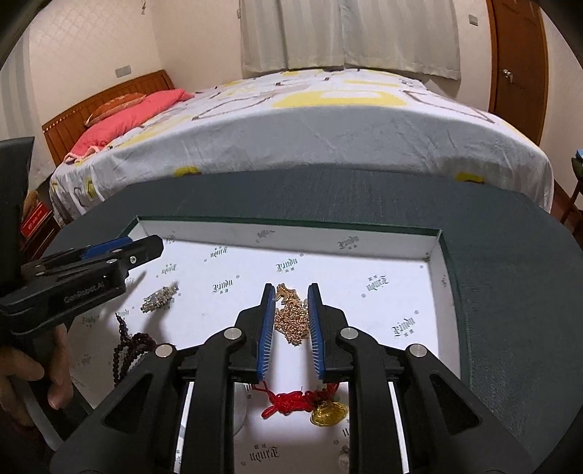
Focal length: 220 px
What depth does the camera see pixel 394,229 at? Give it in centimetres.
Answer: 16.3 cm
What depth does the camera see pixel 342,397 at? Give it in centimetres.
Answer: 10.8 cm
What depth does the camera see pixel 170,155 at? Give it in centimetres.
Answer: 44.2 cm
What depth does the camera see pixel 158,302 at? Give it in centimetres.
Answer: 17.7 cm
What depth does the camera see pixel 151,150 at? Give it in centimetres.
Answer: 45.4 cm
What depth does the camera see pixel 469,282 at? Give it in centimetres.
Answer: 15.3 cm
